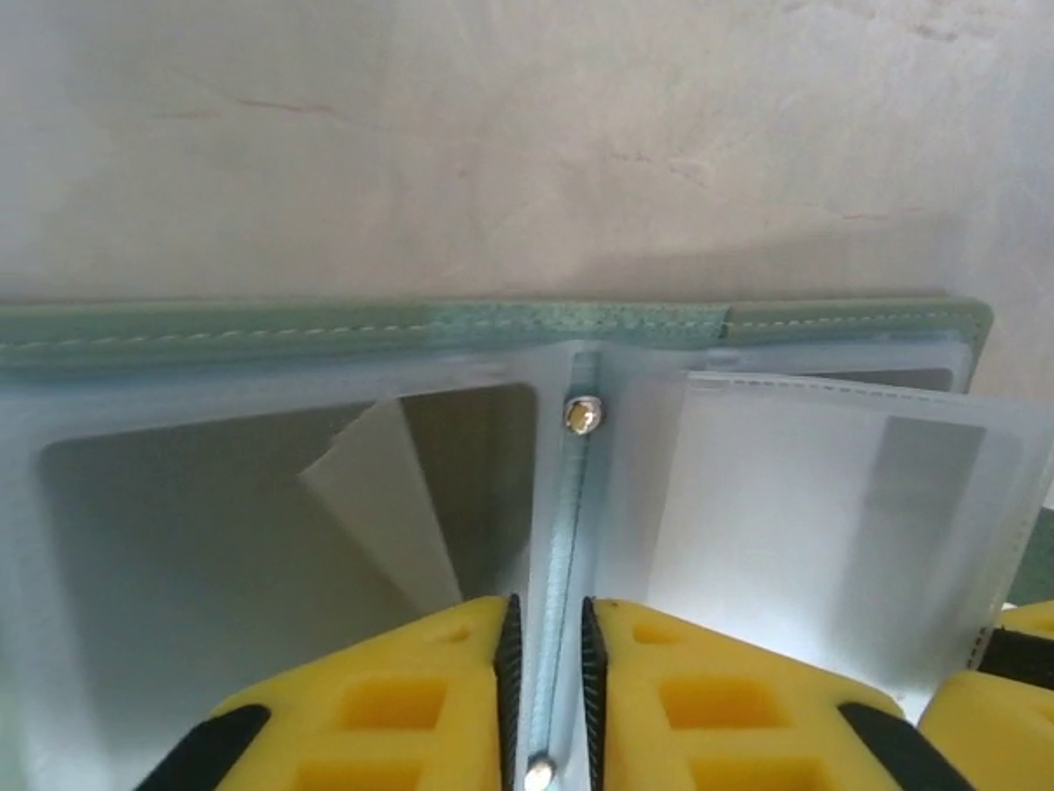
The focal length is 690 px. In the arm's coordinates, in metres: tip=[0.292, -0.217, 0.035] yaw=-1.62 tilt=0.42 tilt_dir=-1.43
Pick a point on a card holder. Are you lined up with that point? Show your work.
Card holder: pixel (249, 495)
Spot straight below the gripper: (522, 585)
Error right in the image ≈ -0.034 m
Error up in the image ≈ 0.023 m
Image right, in the arm's axes = (cos(yaw), sin(yaw)) = (cos(-1.62), sin(-1.62)) = (-0.049, -0.999)
Image up, in the arm's axes = (-sin(yaw), cos(yaw)) = (0.999, -0.049)
Move = error right × image right + error up × image up = -0.034 × (-0.049, -0.999) + 0.023 × (0.999, -0.049) = (0.025, 0.033) m
Goal = tip + move = (0.292, -0.217) + (0.025, 0.033) = (0.317, -0.184) m
Length of the move = √(0.025² + 0.033²) = 0.041 m
Lined up (within 0.02 m)? 0.041 ≥ 0.02, so no
